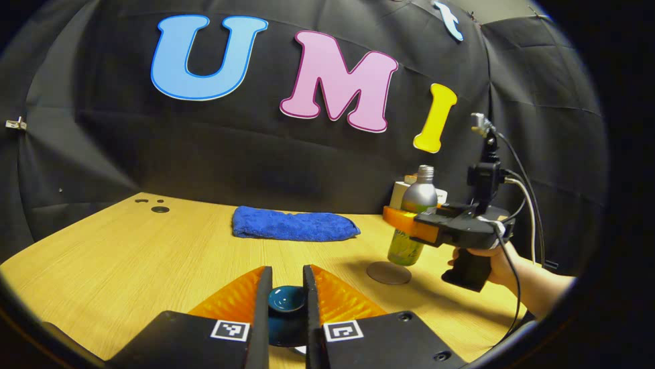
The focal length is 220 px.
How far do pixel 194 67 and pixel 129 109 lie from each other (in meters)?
0.252

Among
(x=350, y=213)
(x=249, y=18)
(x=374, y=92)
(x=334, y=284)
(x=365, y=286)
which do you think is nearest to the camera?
(x=334, y=284)

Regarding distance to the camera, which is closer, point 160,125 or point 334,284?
point 334,284

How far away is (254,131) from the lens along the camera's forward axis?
0.569 m

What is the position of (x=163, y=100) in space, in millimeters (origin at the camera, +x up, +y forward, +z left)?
(266, 424, 454)

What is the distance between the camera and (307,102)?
58.6 cm

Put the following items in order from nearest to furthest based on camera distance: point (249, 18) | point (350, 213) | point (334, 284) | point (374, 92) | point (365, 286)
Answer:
point (334, 284) < point (365, 286) < point (249, 18) < point (374, 92) < point (350, 213)

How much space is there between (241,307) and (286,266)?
1.077 feet

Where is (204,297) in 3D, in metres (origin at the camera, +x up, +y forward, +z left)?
(-0.192, 0.228, 0.165)

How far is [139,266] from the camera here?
223 millimetres

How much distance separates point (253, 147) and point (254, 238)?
0.299m

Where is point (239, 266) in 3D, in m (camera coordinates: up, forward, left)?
(-0.178, 0.344, 0.156)

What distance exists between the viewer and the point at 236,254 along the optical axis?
0.383 metres

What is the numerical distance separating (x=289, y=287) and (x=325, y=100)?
605 millimetres

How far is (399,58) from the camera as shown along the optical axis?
62.9 cm

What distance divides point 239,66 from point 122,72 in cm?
38.9

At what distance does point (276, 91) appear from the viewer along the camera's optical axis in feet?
1.787

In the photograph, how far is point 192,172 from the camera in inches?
21.73

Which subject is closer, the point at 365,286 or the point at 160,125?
the point at 365,286

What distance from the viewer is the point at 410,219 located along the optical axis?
284 mm

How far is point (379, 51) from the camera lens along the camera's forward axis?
600 millimetres

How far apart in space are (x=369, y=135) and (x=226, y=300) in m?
0.695

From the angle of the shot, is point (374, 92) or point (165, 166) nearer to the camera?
point (165, 166)
